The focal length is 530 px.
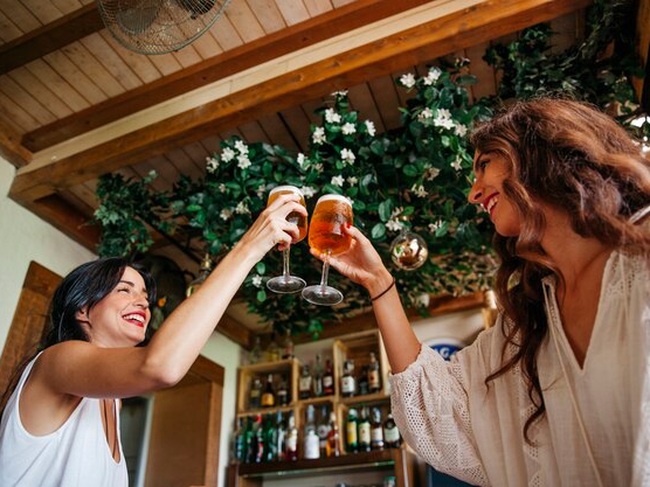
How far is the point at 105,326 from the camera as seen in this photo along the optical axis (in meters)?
1.54

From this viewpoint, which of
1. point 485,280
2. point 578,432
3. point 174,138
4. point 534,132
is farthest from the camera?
point 485,280

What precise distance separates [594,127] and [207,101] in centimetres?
190

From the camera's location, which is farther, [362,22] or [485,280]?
[485,280]

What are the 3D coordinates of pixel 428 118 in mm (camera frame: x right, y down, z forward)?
(407, -493, 2073)

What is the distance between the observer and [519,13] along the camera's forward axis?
1.98 m

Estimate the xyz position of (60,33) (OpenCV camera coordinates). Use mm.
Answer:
(-1147, -912, 2277)

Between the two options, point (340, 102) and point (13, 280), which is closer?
point (340, 102)

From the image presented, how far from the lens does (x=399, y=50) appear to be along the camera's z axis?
7.04 ft

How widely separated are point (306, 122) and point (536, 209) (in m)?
1.84

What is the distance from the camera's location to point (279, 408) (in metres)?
4.16

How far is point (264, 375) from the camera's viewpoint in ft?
15.3

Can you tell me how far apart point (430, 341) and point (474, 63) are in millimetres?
2438

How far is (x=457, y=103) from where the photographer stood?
215 centimetres

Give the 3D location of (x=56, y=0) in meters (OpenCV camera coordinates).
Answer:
(-1.11, -1.00, 2.17)

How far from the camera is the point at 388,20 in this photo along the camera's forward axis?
224cm

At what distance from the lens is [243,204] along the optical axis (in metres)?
2.36

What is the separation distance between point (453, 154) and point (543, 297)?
106 cm

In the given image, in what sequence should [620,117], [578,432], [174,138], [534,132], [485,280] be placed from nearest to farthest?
[578,432] < [534,132] < [620,117] < [174,138] < [485,280]

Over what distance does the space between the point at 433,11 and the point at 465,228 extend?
92 cm

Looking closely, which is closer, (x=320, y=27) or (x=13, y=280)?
(x=320, y=27)

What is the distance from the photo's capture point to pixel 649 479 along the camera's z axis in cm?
71

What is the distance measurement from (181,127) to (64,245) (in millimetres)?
1286
